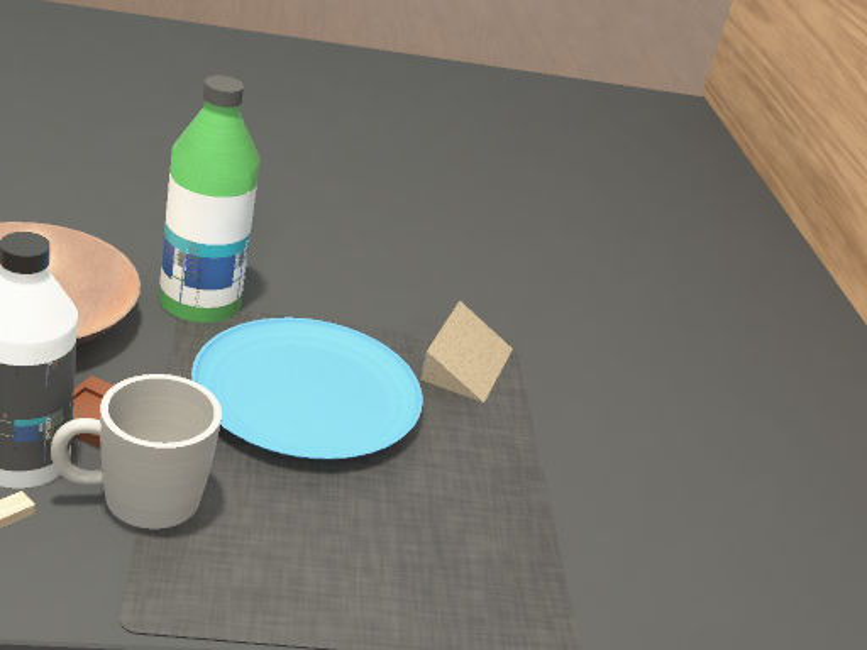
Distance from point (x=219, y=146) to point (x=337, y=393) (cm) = 21.5
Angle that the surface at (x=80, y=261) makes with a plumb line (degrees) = 49
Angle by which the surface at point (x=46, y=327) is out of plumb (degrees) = 31
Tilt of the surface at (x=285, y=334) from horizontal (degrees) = 22
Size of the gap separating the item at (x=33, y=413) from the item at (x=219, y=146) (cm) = 17.9
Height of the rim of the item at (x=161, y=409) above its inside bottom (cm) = 6.7
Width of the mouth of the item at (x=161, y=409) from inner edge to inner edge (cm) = 6.8
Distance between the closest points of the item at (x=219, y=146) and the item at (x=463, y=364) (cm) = 16.9
